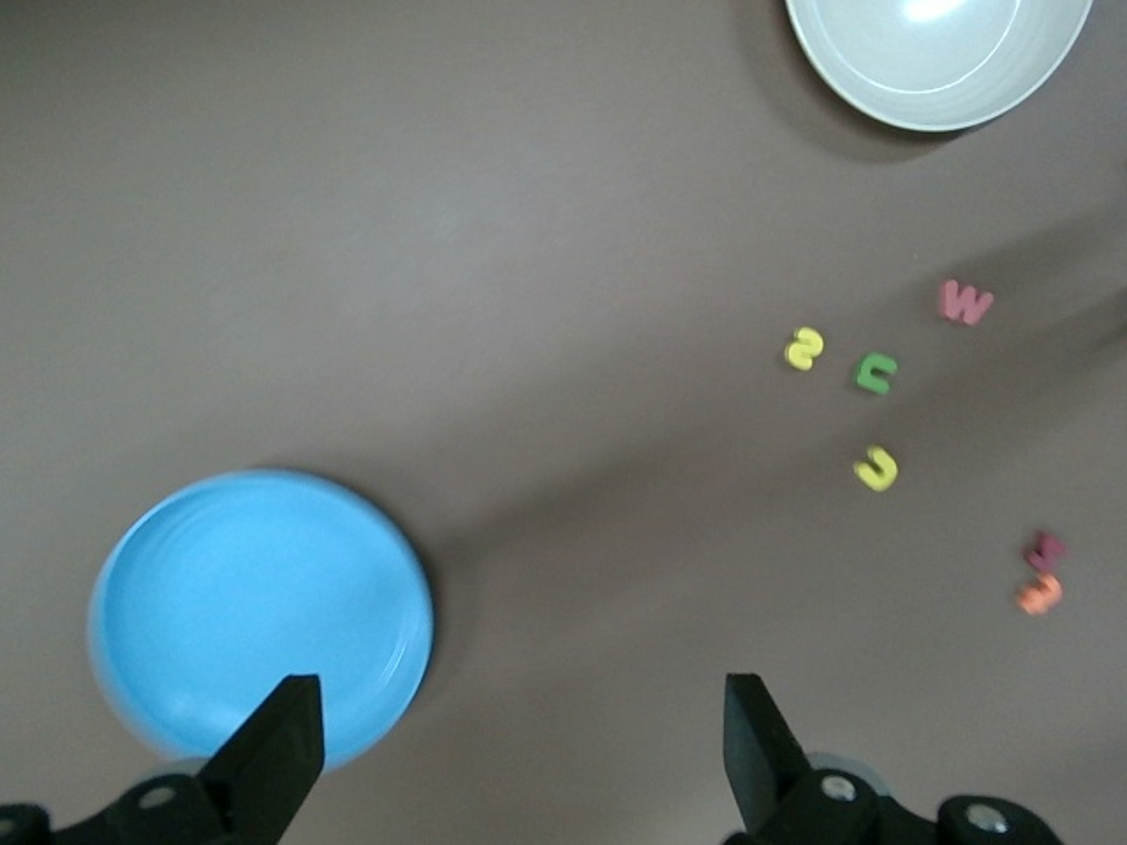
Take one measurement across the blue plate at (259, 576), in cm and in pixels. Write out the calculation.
Real span ≈ 19.9 cm
Opposite edges: (92, 603), (431, 627)
Apparent span = √((431 - 92)² + (627 - 603)²) = 340 px
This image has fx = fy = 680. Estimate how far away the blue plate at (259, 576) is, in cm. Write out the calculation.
Depth = focal length · real span / apparent span = 680 · 19.9 / 340 = 39.8 cm
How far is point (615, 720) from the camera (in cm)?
47.6
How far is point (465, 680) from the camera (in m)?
0.460
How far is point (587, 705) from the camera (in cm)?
47.2
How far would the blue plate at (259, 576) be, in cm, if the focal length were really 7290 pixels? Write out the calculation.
Depth = focal length · real span / apparent span = 7290 · 19.9 / 340 = 426.7 cm
